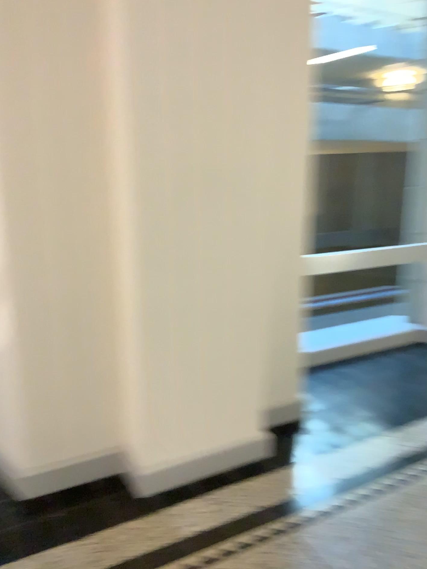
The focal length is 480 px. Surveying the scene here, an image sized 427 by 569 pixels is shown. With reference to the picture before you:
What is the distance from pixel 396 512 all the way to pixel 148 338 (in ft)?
4.39

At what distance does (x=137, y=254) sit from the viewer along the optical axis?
205 centimetres

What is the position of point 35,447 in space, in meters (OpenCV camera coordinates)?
(-0.82, 0.75, 2.25)

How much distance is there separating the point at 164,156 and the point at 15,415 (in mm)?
1325

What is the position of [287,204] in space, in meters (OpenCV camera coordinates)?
(0.41, -0.45, 2.72)

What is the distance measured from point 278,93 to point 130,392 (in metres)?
1.68

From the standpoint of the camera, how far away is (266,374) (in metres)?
2.81

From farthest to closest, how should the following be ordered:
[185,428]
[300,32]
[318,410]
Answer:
[318,410], [300,32], [185,428]

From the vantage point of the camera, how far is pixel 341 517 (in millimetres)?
2114

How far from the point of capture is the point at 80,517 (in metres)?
2.11

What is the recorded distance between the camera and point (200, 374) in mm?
2334

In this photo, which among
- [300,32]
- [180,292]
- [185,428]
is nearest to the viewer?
[180,292]

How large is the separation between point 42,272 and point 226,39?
127 centimetres

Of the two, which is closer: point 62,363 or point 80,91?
point 80,91

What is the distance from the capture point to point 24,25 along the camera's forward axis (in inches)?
74.4

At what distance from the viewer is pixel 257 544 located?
195 cm

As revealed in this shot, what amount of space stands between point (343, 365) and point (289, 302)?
1.15m

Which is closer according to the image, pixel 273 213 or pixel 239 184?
pixel 239 184

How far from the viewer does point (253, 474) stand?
7.96 feet

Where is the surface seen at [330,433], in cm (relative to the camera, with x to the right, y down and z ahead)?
(67, 85, 277)

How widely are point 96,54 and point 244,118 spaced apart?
26.8 inches

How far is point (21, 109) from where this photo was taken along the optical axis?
194cm

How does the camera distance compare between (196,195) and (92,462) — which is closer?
(196,195)
